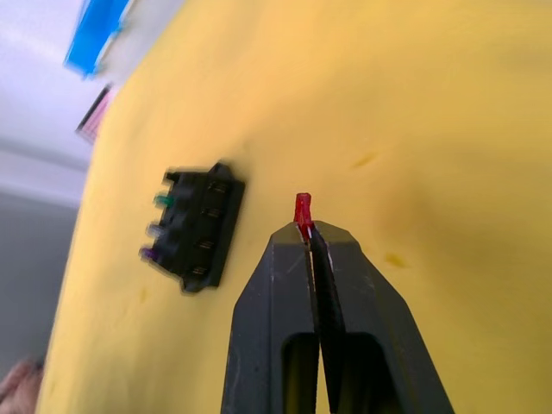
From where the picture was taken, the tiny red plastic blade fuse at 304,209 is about 10.3 centimeters away.
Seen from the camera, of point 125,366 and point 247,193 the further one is point 125,366.
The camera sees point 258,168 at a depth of 19.3 centimeters.
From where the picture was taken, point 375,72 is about 13.8 centimeters away.
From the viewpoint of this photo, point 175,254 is 18.2 centimeters away.
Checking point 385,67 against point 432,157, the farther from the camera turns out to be point 385,67.
